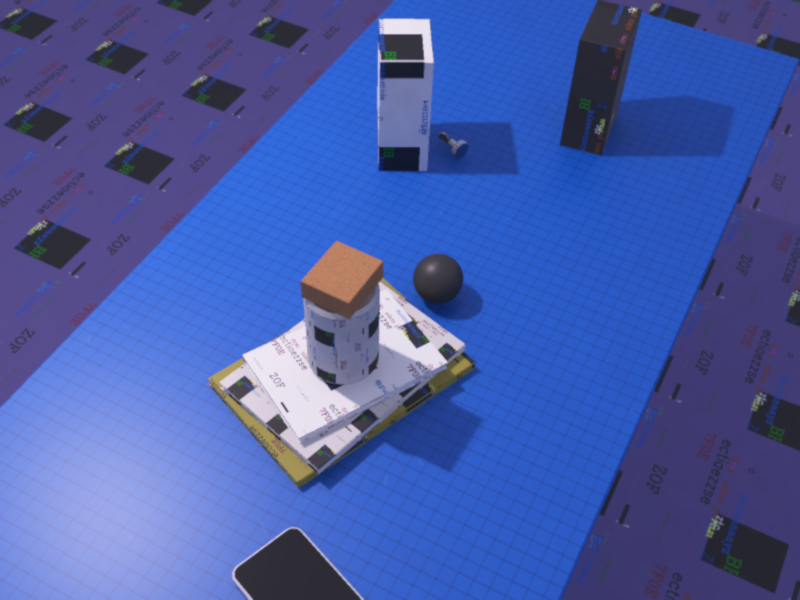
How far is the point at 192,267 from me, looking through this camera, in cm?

Roughly 116.8 centimeters.

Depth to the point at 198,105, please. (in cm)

Roughly 263.4 centimeters.

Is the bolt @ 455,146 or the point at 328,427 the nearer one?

The point at 328,427.

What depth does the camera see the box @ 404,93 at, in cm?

Roughly 119.5 centimeters.

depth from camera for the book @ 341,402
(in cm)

Roughly 100.8 centimeters.

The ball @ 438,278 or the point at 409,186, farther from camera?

The point at 409,186.

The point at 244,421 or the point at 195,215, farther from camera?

The point at 195,215.

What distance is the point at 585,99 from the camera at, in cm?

Roughly 126.3 centimeters.

